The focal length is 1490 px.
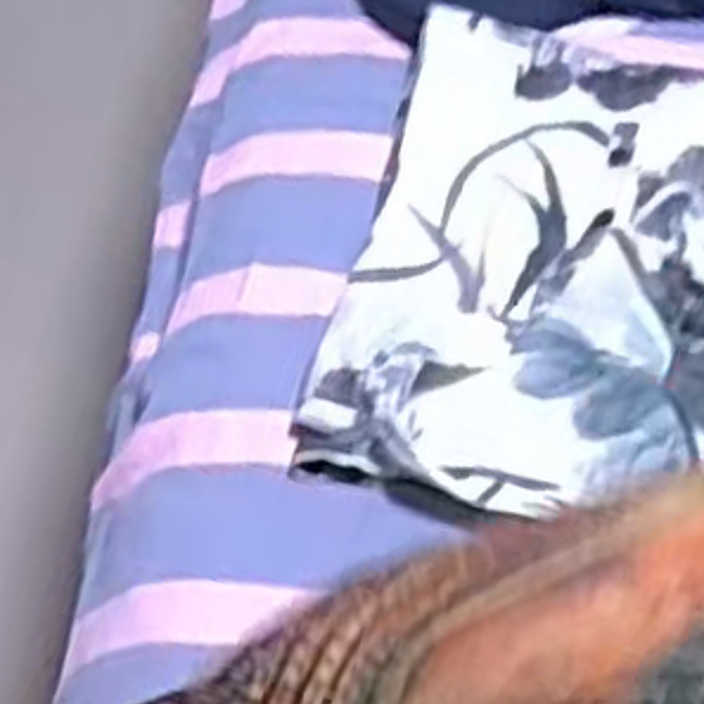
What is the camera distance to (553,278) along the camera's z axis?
75.1cm

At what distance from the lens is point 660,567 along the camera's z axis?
429mm

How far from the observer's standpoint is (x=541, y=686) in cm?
41.3

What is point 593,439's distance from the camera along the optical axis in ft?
2.29

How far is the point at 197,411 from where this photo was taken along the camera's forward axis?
29.22 inches

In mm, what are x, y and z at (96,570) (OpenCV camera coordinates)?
(-126, 107, 730)

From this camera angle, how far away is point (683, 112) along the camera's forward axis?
2.635 feet

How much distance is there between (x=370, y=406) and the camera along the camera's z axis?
27.16 inches

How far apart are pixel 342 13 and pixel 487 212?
0.655 ft

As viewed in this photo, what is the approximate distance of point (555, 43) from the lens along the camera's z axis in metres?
0.83

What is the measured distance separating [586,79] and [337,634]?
44.7 cm

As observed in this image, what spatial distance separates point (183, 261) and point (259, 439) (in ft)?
0.51

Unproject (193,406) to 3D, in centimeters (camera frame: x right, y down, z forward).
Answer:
(-7.9, 2.8, 74.8)

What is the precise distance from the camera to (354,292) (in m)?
0.76

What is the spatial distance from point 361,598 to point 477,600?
4.0 centimetres

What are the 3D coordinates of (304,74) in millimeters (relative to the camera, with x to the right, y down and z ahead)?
(-27, -158, 883)
